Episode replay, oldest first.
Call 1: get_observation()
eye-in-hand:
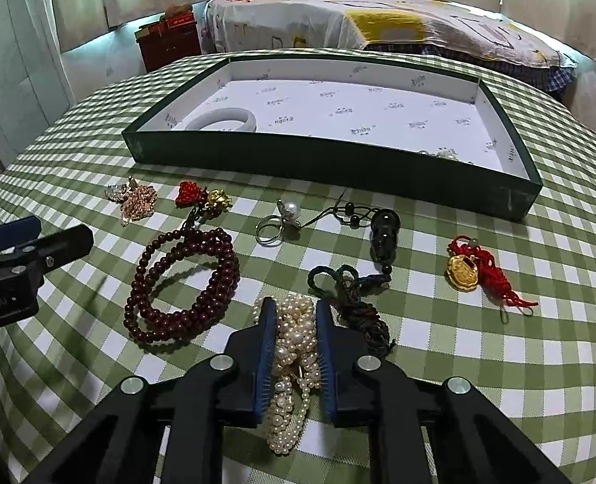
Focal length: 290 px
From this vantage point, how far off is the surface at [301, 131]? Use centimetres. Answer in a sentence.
I'd say 24.5 centimeters.

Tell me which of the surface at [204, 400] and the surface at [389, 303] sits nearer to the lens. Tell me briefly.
The surface at [204, 400], I think.

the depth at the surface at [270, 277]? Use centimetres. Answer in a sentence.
That's 15.3 centimeters.

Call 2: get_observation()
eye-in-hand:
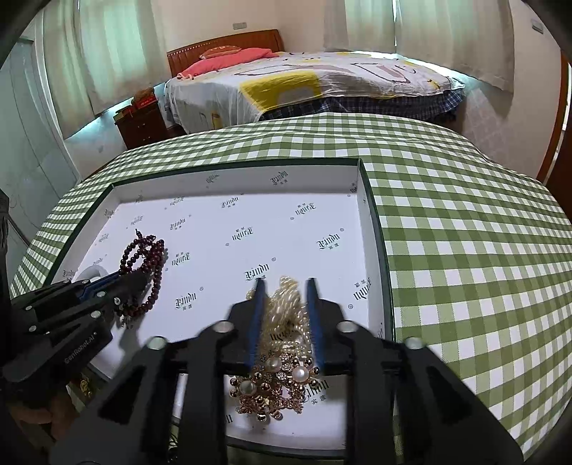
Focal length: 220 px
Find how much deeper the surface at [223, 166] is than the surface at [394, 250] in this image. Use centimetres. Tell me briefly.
Approximately 5.3 centimeters.

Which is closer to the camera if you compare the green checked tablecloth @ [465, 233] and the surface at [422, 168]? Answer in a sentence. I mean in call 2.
The green checked tablecloth @ [465, 233] is closest.

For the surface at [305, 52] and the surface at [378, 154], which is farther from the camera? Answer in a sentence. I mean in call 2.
The surface at [305, 52] is the more distant one.

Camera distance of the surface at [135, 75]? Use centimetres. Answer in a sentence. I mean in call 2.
I'd say 140.6 centimeters.

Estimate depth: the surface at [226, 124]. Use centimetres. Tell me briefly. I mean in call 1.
Somewhere near 26.6 centimeters.

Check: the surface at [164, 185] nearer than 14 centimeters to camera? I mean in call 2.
No.

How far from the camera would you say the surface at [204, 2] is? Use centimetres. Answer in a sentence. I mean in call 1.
The surface at [204, 2] sits about 167.5 centimeters away.

